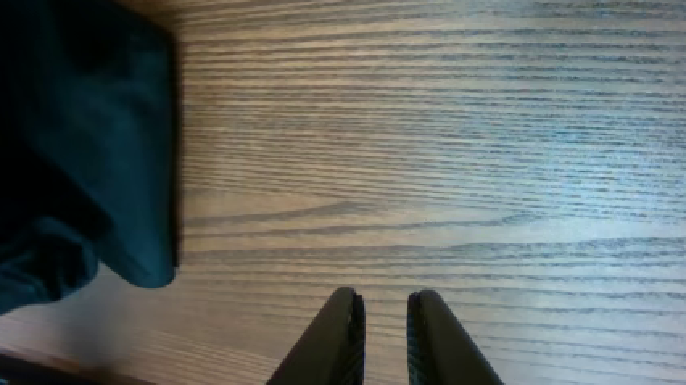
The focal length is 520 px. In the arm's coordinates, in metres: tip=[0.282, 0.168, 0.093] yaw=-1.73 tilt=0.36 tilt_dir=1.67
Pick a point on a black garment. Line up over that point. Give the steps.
Black garment: pixel (24, 70)
Where the gripper would land: (486, 86)
Gap right in the picture ≈ -0.189 m
Gap up in the picture ≈ -0.010 m (measured in the arm's xy plane; from this camera angle, the point appears above the landing spot)
Picture right, in the arm's axes = (cos(yaw), sin(yaw)) = (cos(-1.73), sin(-1.73)) = (-0.159, -0.987)
Picture up, in the arm's axes = (-sin(yaw), cos(yaw)) = (0.987, -0.159)
Move = gap right × picture right + gap up × picture up = -0.189 × (-0.159, -0.987) + (-0.010) × (0.987, -0.159) = (0.020, 0.188) m
Target = tip + move = (0.282, 0.168) + (0.020, 0.188) = (0.302, 0.356) m
Length of the move = √(0.020² + 0.188²) = 0.189 m
Lined up before moving (within 0.02 m)? 0.189 ≥ 0.02, so no
